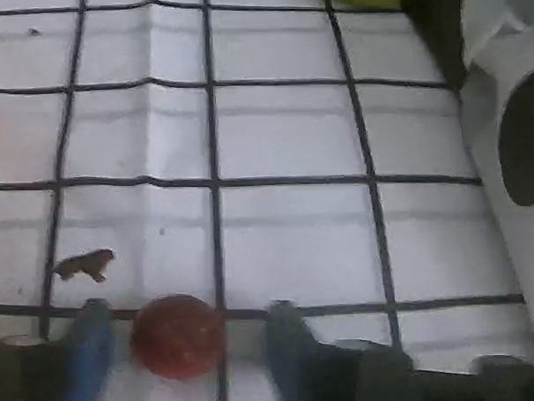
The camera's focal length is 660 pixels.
Query: Relative to the small red round fruit at 178,334, is steering to the left a move toward or away from it?
a. away from
b. toward
Result: b
Query: Does the small brown scrap at 87,265 sit sideways between the small red round fruit at 178,334 and the image's right edge?
a. no
b. yes
Result: a
